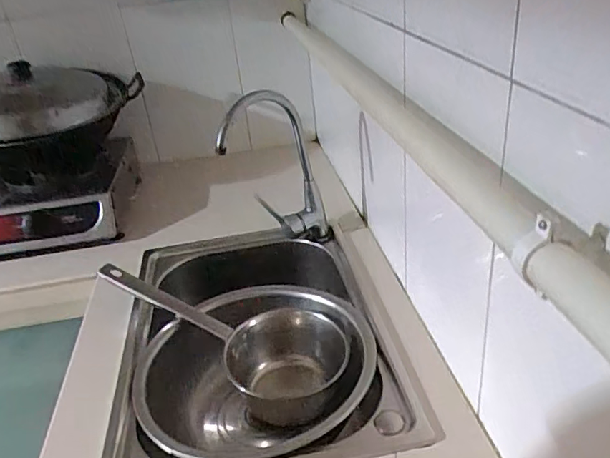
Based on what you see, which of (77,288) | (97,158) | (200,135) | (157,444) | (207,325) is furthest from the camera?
(200,135)

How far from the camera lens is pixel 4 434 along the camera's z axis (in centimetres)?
109.5

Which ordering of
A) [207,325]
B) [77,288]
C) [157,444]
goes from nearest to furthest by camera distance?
1. [157,444]
2. [207,325]
3. [77,288]

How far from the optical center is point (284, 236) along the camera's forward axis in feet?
3.054

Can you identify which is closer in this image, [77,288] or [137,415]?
[137,415]

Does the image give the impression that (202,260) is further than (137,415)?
Yes

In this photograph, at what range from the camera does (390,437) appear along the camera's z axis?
58.5 centimetres

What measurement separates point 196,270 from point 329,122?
52.3 cm

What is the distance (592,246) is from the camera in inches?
12.84

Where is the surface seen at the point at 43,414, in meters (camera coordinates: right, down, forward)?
(-0.549, 0.390, 1.079)

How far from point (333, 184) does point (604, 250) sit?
107.5 centimetres

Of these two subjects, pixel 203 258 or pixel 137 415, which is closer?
pixel 137 415

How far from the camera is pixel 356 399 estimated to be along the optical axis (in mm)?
624

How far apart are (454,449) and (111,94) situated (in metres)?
0.902

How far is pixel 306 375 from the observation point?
80.9 centimetres

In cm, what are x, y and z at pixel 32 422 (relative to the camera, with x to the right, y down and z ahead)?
(-57.5, 40.9, 108.6)

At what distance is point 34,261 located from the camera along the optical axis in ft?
3.160

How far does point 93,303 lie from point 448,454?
688 millimetres

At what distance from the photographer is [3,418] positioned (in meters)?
1.075

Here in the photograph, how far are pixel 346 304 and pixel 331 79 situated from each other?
527mm

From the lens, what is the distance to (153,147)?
116.0 centimetres

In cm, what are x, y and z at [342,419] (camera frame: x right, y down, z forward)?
(4.4, 22.2, 59.9)

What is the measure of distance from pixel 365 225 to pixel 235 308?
30.2 cm
